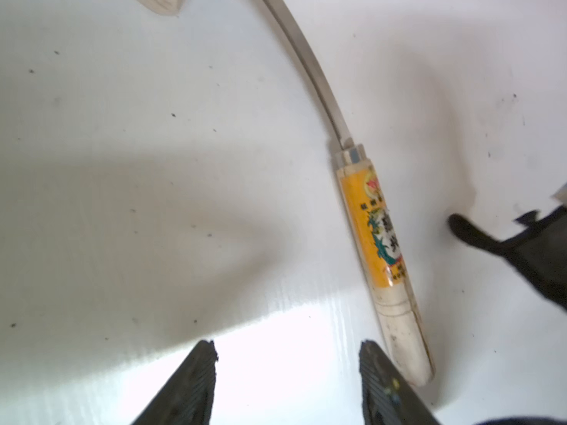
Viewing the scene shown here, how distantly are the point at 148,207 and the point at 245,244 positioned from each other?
0.05 metres

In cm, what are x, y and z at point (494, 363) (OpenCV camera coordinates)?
(16.3, 10.9, 19.7)

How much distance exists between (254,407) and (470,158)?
0.693 feet

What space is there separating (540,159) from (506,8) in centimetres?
11.9

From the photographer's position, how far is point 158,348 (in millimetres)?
127

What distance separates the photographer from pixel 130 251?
0.12 metres

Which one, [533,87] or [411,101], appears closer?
[411,101]

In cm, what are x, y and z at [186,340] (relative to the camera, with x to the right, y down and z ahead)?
(-4.8, 5.9, 13.0)

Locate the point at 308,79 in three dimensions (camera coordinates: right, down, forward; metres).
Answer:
(0.015, -0.072, 0.148)

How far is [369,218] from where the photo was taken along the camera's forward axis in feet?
0.47

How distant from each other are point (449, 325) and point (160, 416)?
0.19 metres

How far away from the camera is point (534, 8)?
0.21 meters

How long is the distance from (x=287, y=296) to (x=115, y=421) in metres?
0.10

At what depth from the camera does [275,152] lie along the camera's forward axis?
0.14 m

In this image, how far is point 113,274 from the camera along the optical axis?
4.72 inches

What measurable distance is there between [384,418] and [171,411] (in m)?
0.06

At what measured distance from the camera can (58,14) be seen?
113 mm

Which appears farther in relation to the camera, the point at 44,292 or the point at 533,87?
the point at 533,87

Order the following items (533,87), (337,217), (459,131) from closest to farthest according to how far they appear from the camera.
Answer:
(337,217) → (459,131) → (533,87)

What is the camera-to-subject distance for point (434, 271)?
17.8 centimetres

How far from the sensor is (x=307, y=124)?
5.84 inches

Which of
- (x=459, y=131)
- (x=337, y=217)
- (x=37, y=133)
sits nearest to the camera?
(x=37, y=133)

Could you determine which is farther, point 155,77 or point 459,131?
point 459,131
